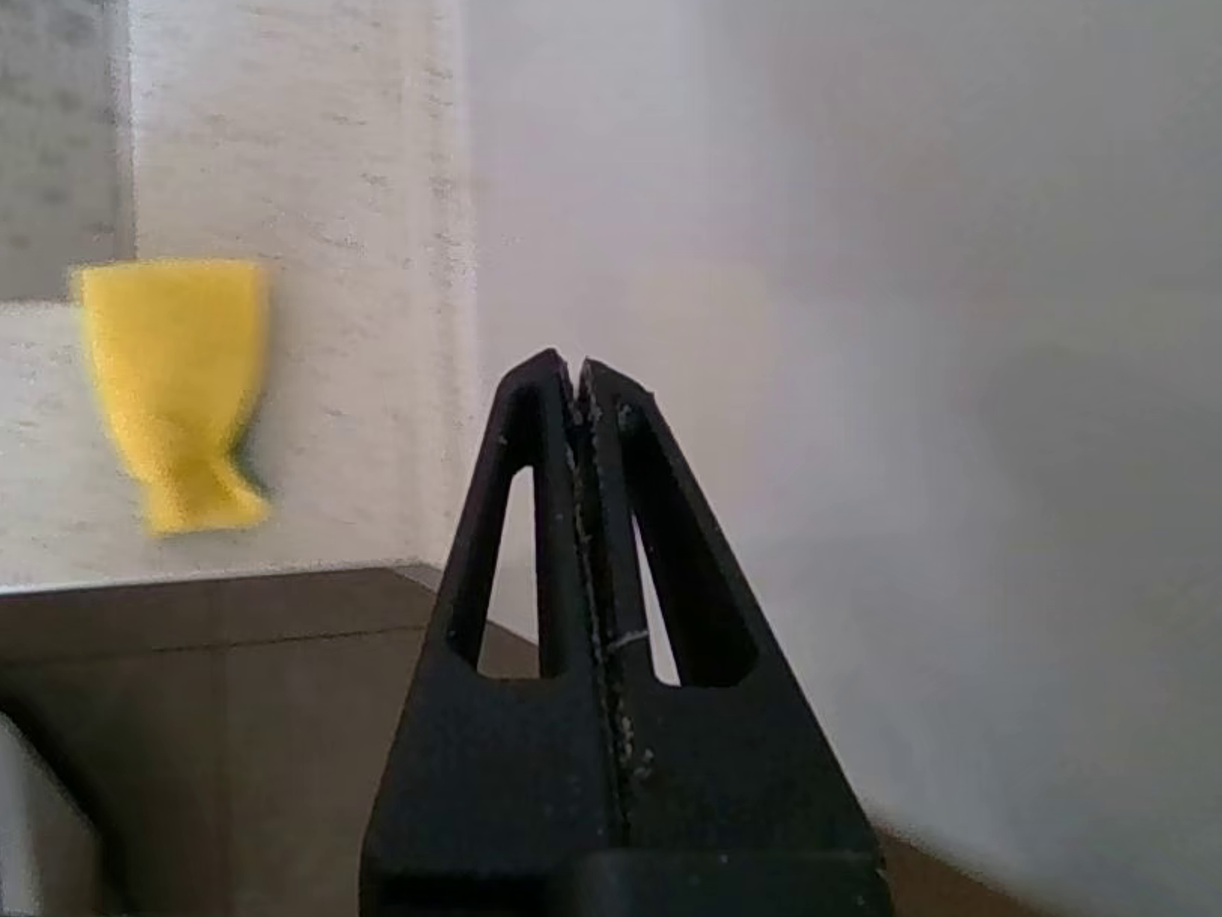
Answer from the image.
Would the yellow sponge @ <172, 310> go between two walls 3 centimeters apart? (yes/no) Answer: no
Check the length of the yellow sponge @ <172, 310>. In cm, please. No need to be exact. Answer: 10 centimeters
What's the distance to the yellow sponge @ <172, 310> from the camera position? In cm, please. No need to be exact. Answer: 35 centimeters
